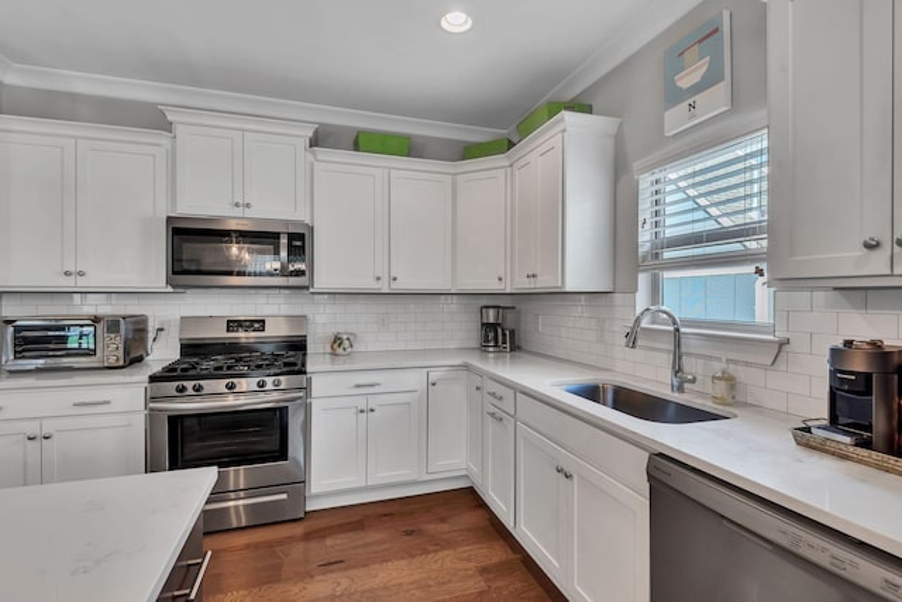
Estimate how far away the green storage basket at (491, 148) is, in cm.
333.0
